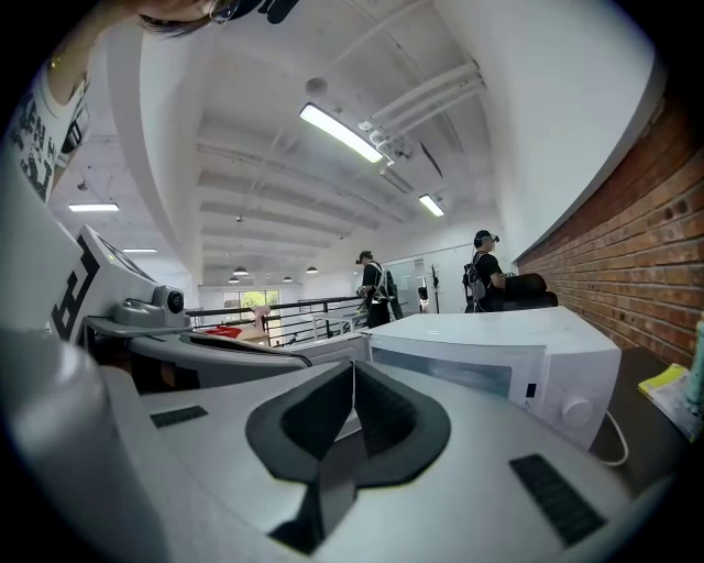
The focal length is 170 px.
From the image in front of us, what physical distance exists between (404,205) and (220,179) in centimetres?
443.4

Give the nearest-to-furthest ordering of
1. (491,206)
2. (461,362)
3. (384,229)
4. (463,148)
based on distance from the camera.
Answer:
(461,362), (463,148), (491,206), (384,229)

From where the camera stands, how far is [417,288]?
4924 mm

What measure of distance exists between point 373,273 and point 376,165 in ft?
5.49

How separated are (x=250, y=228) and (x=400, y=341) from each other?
5.28m

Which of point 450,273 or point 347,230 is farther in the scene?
point 347,230

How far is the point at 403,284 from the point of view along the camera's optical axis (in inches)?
205.41

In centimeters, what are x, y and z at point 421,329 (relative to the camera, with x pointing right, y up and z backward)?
(14.5, -10.8, -33.4)

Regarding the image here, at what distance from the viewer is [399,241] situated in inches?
206.72

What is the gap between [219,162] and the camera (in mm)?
1947

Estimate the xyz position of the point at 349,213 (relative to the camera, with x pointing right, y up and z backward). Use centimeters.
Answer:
(-15.2, 193.7, -470.2)

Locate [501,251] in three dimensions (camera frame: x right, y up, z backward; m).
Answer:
(3.593, 0.688, -3.253)

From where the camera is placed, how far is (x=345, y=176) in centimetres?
297.8

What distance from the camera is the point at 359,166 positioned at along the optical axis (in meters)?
2.73

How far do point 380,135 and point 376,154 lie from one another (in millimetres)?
364

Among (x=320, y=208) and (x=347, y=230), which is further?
(x=347, y=230)

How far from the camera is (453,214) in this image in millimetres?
4187

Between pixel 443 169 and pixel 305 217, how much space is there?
3.64 metres

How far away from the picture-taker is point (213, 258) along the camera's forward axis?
4.73 metres

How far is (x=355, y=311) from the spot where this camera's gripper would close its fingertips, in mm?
3002

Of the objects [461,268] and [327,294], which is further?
[327,294]

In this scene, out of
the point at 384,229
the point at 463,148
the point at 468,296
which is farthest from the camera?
the point at 384,229

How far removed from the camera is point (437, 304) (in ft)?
14.84

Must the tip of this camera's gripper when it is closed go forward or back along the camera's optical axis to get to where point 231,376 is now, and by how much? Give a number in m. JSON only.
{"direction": "back", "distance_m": 0.048}

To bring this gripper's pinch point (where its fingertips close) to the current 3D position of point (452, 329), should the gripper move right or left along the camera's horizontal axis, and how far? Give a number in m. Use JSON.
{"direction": "right", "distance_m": 0.200}

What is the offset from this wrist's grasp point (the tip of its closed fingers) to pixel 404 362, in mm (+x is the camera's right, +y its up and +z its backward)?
(163, -207, -368)

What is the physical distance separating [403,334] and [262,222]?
16.170ft
